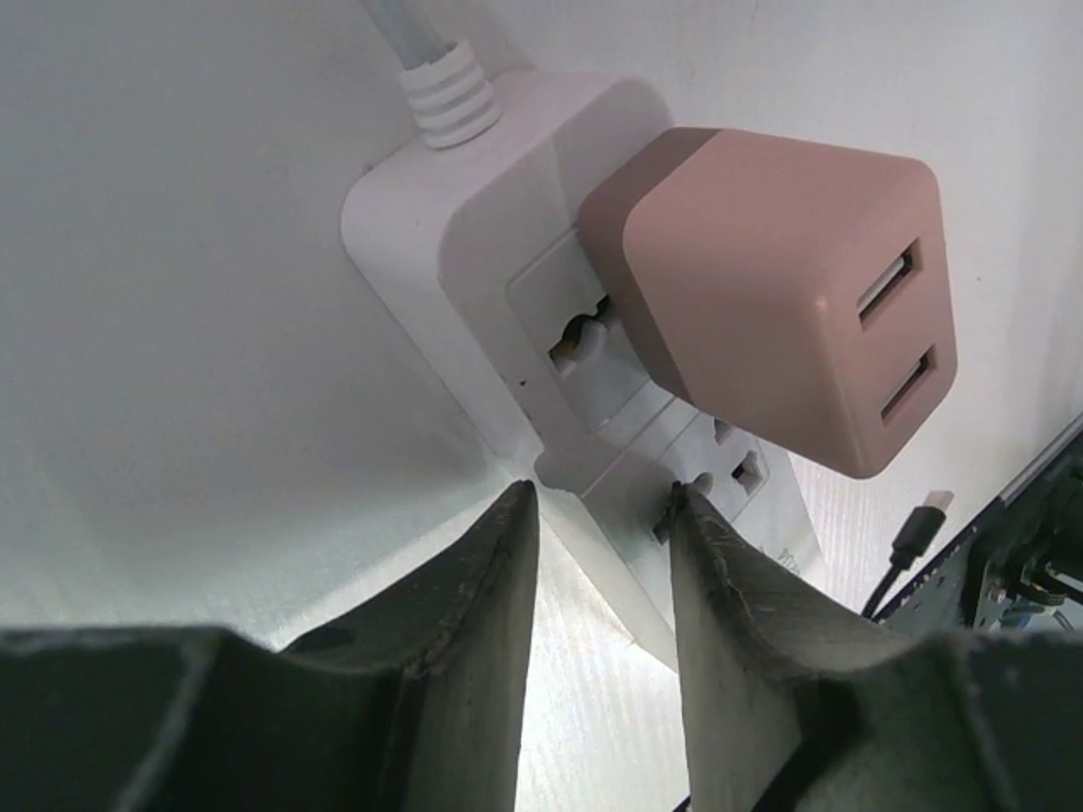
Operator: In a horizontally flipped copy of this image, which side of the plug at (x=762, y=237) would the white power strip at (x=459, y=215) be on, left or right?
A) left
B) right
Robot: B
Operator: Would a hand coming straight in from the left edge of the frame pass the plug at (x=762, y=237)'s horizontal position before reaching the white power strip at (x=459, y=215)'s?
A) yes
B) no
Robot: B
